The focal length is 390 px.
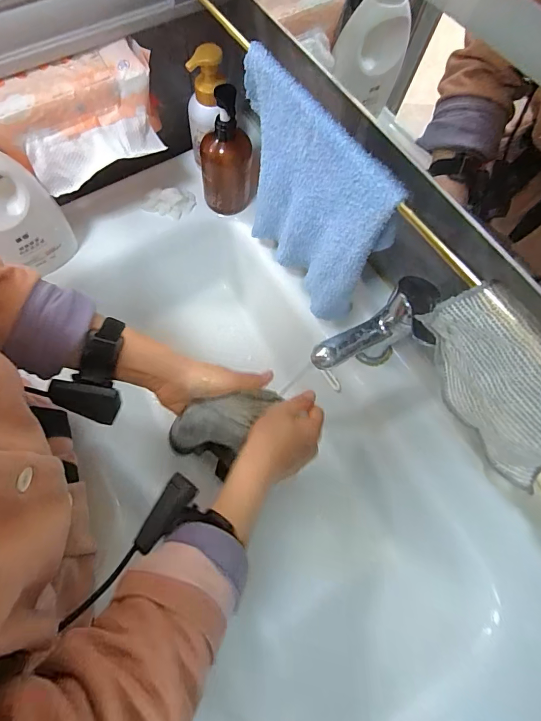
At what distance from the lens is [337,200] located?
0.347 meters

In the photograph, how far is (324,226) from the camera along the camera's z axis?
399mm

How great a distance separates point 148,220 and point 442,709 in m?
0.712

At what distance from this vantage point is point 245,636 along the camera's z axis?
0.612 meters

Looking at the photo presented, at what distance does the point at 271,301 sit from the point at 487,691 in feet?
1.692

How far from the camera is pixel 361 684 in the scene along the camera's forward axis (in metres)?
0.579

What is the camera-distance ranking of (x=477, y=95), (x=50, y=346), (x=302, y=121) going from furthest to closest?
(x=477, y=95)
(x=50, y=346)
(x=302, y=121)

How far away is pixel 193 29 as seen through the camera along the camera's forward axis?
0.457 meters

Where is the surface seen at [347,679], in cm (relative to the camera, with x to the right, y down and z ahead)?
(8.3, 36.5, 58.6)

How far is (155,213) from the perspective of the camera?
0.589m

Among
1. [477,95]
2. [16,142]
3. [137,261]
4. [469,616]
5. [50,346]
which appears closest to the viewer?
[50,346]

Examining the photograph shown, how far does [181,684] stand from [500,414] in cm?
27.9

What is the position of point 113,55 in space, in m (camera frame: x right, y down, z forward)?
(-0.201, -0.397, 0.407)

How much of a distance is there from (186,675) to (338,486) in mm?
396

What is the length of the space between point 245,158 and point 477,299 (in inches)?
14.73

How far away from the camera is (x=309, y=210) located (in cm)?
40.2

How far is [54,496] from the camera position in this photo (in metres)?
0.299

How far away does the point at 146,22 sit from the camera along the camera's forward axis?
0.403 metres

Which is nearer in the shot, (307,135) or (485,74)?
(307,135)

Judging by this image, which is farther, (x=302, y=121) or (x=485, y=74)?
(x=485, y=74)

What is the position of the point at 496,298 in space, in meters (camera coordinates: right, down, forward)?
(0.148, -0.049, 0.278)

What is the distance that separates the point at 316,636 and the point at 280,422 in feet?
1.105

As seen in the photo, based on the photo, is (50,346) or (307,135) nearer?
(307,135)
